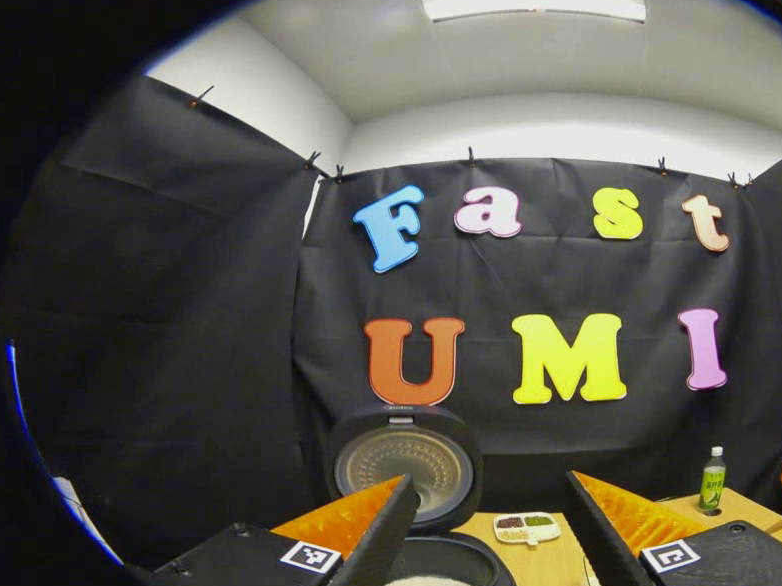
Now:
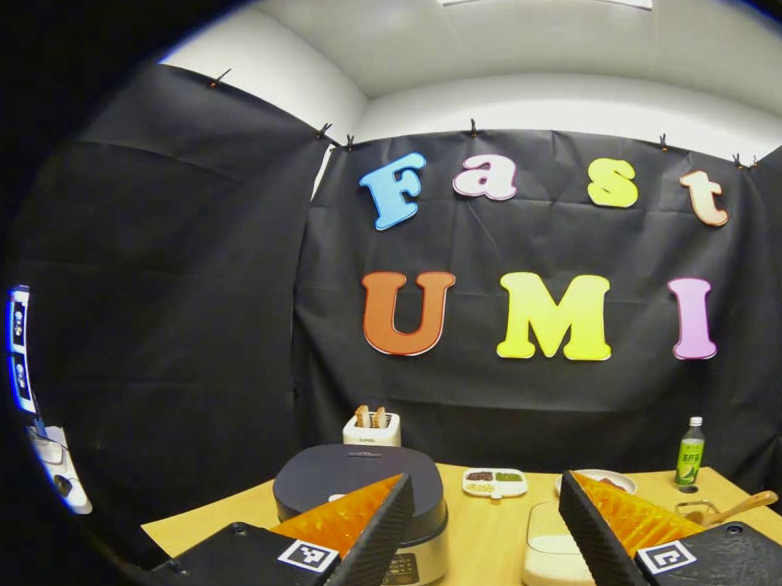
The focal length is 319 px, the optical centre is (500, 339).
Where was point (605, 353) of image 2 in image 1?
[621, 391]
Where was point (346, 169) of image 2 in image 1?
[337, 203]
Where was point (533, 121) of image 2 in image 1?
[531, 148]
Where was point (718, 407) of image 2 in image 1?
[729, 430]
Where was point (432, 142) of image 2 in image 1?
[428, 173]
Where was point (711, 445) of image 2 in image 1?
[729, 469]
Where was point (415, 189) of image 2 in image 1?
[414, 226]
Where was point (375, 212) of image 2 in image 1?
[372, 252]
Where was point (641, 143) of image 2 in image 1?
[641, 168]
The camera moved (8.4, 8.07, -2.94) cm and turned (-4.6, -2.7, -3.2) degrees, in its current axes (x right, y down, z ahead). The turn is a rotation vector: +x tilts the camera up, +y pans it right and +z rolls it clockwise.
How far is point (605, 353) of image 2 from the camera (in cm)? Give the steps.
Match in image 1: (621, 391)
Lens distortion: too large to triangulate
Depth by eye ≈ 93.9 cm
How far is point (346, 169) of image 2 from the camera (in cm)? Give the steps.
Match in image 1: (337, 203)
Lens distortion: too large to triangulate
Depth by eye ≈ 102.5 cm
